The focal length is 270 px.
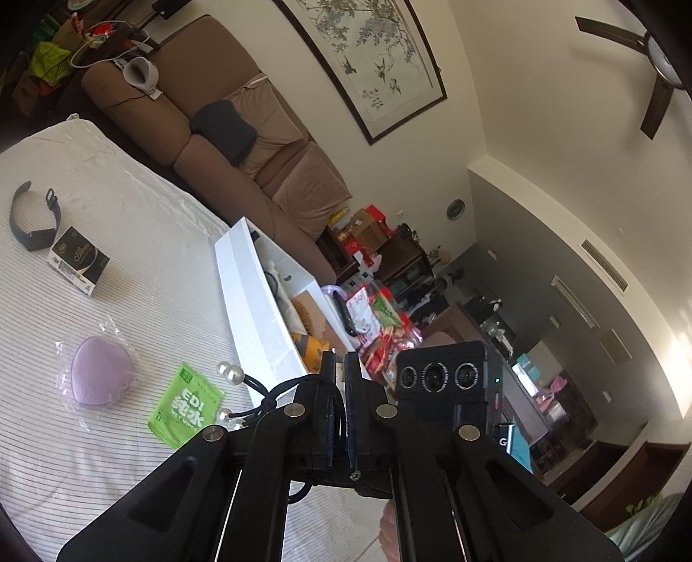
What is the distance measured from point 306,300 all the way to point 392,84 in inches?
79.99

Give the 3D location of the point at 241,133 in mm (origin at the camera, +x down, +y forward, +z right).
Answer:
(-829, 1199, -530)

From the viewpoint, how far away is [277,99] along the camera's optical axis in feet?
4.184

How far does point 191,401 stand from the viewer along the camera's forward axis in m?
0.258

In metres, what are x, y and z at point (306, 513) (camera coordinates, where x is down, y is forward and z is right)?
(0.306, 0.262, -0.045)

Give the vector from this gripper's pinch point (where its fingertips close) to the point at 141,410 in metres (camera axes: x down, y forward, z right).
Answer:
(0.088, 0.059, -0.197)

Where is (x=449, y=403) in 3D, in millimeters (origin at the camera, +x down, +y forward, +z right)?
(79, 157, 74)

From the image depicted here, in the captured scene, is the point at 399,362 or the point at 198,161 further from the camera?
the point at 198,161

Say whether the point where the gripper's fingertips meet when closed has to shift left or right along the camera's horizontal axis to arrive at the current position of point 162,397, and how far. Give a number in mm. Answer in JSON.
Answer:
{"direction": "left", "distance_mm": 190}

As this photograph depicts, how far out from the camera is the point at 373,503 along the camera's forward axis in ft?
1.268

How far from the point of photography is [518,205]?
2.305m

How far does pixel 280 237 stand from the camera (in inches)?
53.57

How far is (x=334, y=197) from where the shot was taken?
6.363 ft

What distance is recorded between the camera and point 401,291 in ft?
10.493

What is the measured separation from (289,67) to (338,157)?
0.872 meters

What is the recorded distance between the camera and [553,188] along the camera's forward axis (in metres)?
1.953

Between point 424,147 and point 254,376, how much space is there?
2.638m

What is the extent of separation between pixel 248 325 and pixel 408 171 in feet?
8.262

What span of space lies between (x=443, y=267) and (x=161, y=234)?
152.80 inches

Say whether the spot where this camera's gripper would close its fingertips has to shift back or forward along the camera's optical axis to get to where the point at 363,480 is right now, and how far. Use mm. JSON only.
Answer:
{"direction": "back", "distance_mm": 39}

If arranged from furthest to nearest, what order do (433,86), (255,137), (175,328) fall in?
1. (433,86)
2. (255,137)
3. (175,328)

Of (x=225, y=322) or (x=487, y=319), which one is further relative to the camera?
(x=487, y=319)

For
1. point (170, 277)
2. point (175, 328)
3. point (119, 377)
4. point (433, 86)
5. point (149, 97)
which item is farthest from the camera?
point (433, 86)

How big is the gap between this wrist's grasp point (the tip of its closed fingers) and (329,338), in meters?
0.460

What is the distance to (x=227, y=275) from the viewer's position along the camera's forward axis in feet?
1.594

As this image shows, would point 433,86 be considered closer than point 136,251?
No

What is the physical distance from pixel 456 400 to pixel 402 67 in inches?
93.48
